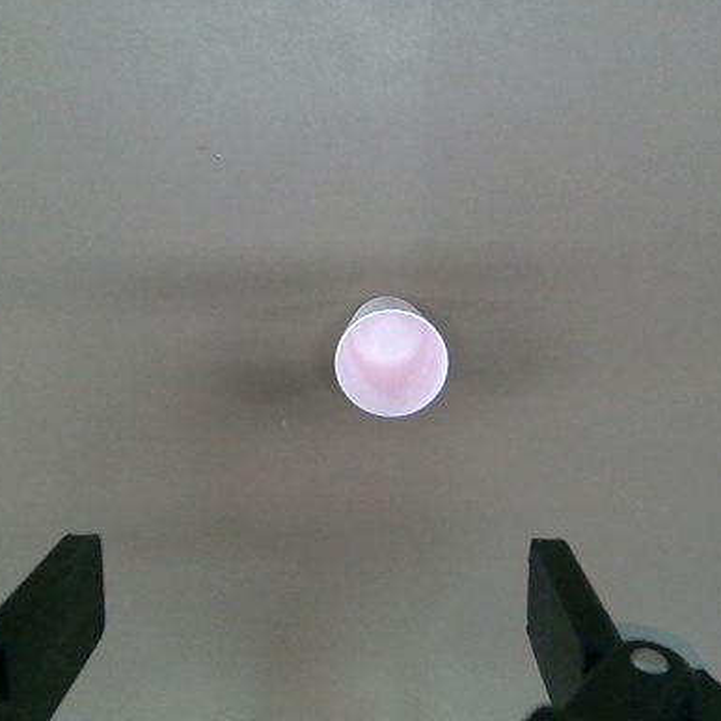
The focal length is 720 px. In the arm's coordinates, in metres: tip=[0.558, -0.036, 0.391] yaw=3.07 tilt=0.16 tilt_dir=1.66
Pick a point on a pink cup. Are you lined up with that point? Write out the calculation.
Pink cup: at (390, 356)
Spot straight below the gripper: (337, 238)
Offset right in the picture ~ 0.038 m
Offset up in the picture ~ -0.093 m
Picture right, in the arm's axes = (cos(yaw), sin(yaw)) = (cos(3.07), sin(3.07)) = (-0.997, 0.072)
Picture up, in the arm's axes = (-sin(yaw), cos(yaw)) = (-0.072, -0.997)
Move = offset right * picture right + offset up * picture up = 0.038 * (-0.997, 0.072) + (-0.093) * (-0.072, -0.997) = (-0.031, 0.095) m
Target = tip + move = (0.558, -0.036) + (-0.031, 0.095) = (0.527, 0.059) m
Length of the move = sqrt((-0.031)**2 + 0.095**2) = 0.100 m
Lined up (within 0.02 m)? 0.100 >= 0.02, so no
